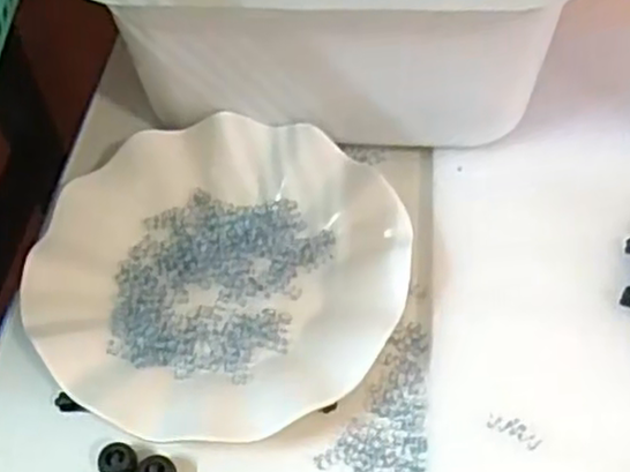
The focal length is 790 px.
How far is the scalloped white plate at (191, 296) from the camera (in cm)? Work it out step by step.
Edges: (21, 276), (409, 276)
True size ≈ 19.5 cm
Apparent size = 409 − 21 = 388 px
Distance from the camera = focal length × true size / apparent size = 790 × 19.5 / 388 = 39.7 cm
